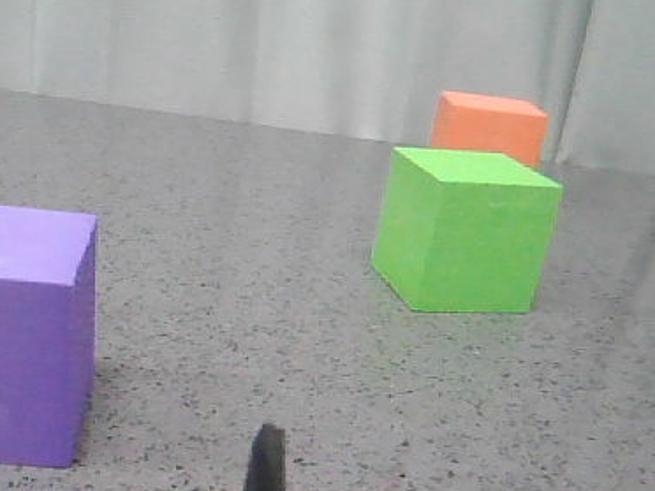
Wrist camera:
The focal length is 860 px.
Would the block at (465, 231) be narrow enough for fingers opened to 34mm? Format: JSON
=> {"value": false}
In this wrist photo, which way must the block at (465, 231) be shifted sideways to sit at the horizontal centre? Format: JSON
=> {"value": "left"}
